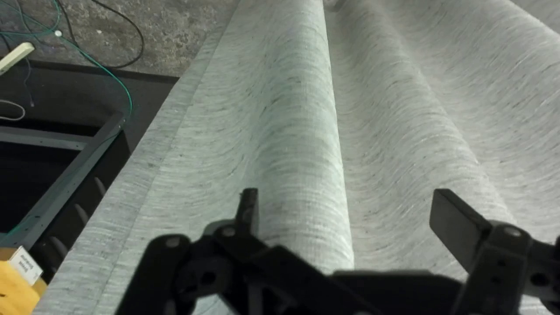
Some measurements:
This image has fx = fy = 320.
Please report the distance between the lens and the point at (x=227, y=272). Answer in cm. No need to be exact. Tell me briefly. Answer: 12 centimetres, roughly.
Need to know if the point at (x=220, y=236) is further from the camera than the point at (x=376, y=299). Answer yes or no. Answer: Yes
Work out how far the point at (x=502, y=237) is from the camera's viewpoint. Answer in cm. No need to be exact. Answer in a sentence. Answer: The depth is 11 centimetres.
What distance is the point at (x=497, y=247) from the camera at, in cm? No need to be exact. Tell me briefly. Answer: Roughly 10 centimetres.
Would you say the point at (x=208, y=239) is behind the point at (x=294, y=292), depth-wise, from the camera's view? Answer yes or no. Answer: Yes
